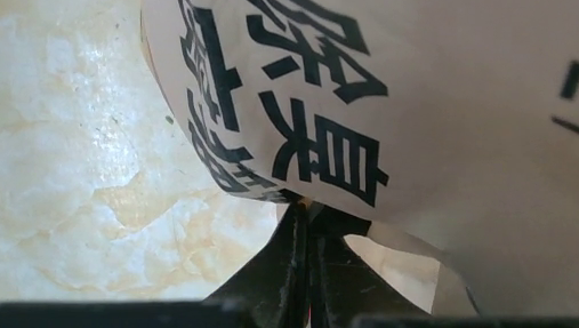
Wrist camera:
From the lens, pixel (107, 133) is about 25 centimetres away.
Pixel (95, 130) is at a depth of 25 centimetres.
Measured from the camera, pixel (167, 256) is 27 centimetres away.
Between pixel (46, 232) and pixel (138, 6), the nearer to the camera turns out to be pixel (138, 6).
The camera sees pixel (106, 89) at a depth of 24 centimetres.
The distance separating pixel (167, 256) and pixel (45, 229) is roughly 7 centimetres.
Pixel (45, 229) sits 27 centimetres from the camera.
